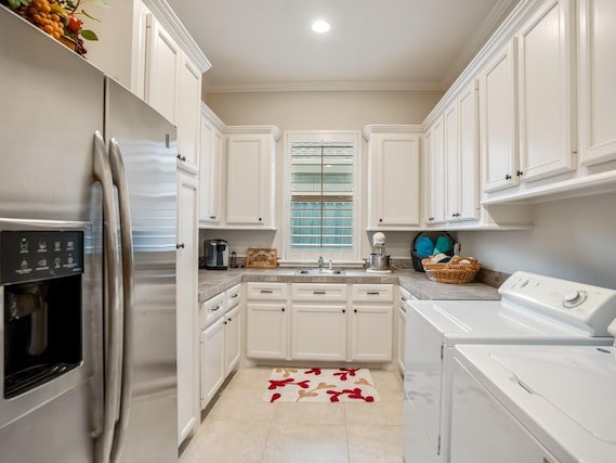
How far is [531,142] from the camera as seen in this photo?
1.48 meters

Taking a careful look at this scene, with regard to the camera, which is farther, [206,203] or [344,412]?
[206,203]

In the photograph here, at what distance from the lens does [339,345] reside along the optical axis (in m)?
2.93

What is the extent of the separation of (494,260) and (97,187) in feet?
8.37

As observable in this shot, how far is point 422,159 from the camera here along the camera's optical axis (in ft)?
10.6

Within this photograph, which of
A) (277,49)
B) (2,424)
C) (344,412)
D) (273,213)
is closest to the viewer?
(2,424)

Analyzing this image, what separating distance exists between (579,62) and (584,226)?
785 millimetres

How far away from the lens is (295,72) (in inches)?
131

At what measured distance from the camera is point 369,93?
3582 millimetres

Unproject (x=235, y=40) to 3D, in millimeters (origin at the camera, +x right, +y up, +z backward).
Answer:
(-627, 1663, -2809)

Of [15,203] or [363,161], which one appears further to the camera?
[363,161]

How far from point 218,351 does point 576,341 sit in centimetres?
212

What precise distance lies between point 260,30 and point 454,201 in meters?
2.11

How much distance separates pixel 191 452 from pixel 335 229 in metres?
2.40

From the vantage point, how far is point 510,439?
0.74 metres

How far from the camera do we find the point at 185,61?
73.1 inches

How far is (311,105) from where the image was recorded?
364 centimetres

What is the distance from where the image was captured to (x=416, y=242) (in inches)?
134

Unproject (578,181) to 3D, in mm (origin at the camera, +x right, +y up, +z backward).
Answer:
(939, 173, -1070)

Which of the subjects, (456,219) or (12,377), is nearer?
(12,377)

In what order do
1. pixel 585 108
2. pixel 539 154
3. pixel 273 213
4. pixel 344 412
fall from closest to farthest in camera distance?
pixel 585 108, pixel 539 154, pixel 344 412, pixel 273 213

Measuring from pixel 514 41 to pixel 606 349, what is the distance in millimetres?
1499

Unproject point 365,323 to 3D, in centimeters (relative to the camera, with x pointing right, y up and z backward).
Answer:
(53, -85, -291)
